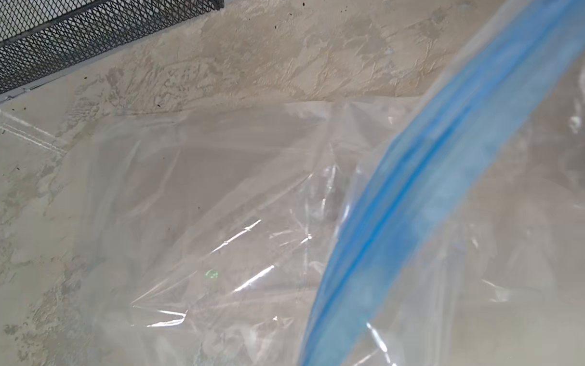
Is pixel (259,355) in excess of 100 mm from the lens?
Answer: Yes
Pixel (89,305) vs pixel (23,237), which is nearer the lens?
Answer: Pixel (89,305)
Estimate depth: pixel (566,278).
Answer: 220 mm
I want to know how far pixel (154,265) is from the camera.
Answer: 310 mm
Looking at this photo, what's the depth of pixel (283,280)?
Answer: 272 mm
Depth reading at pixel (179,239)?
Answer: 311 mm
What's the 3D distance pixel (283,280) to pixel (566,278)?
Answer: 210 mm
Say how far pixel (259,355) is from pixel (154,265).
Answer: 130 mm
